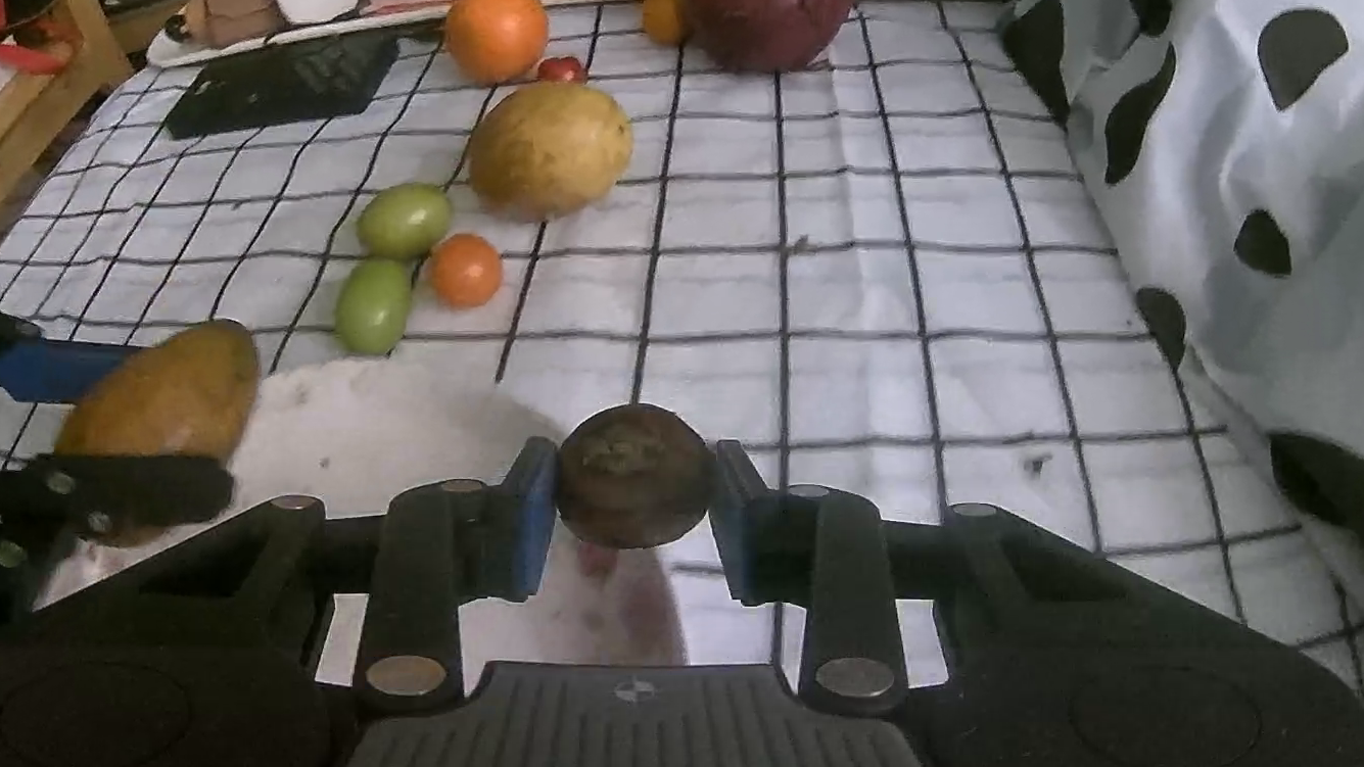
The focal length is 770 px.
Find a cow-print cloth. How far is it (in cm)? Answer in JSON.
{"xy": [1247, 70], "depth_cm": 21.2}
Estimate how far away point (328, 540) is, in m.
0.083
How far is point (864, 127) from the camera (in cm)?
31.2
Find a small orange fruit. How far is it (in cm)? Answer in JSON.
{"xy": [498, 20], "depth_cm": 34.7}
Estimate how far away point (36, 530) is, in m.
0.115
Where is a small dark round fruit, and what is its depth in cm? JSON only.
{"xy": [633, 472], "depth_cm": 13.2}
